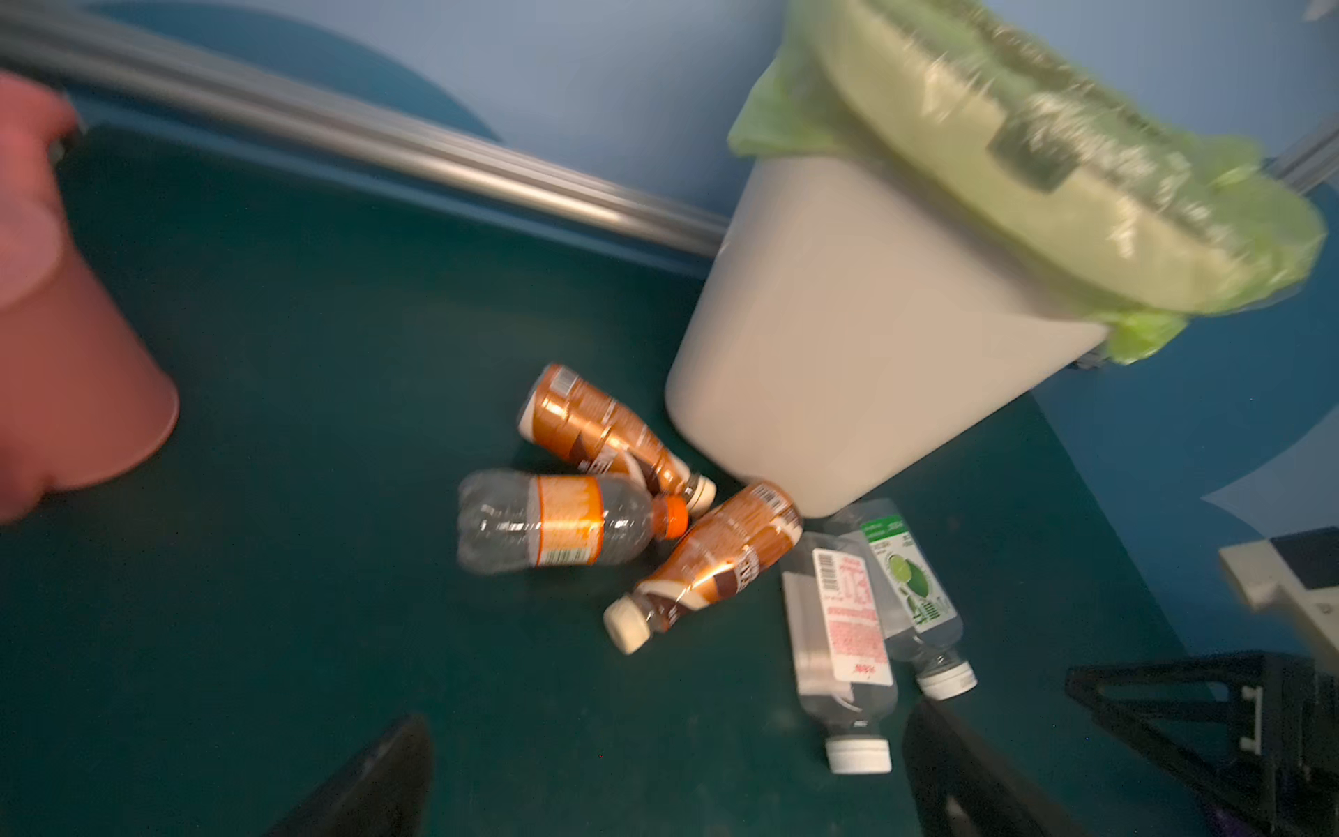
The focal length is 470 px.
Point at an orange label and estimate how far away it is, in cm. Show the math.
Pixel: (569, 495)
Edges: (540, 521), (603, 521)
Size in pixels = 603 - 540 = 63 px
Actual size ≈ 4.0 cm
Distance from the camera = focal length × actual size / size in pixels = 470 × 4.0 / 63 = 29.8 cm
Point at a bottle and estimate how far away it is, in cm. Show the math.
Pixel: (532, 521)
Edges: (458, 521), (687, 521)
Size in pixels = 687 - 458 = 229 px
Actual size ≈ 15.5 cm
Distance from the camera = focal length × actual size / size in pixels = 470 × 15.5 / 229 = 31.8 cm
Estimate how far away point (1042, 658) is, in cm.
46.2
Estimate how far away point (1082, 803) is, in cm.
39.6
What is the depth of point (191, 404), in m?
0.31
